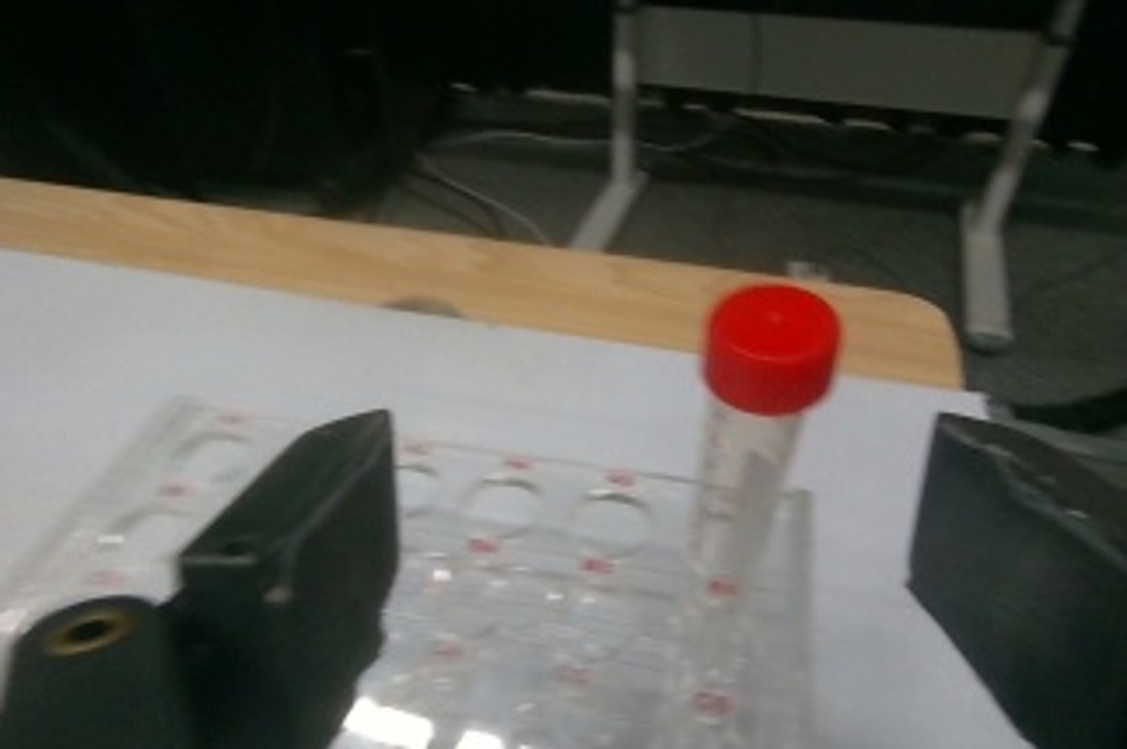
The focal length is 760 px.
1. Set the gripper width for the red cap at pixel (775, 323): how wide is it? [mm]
Best guess: 19mm.
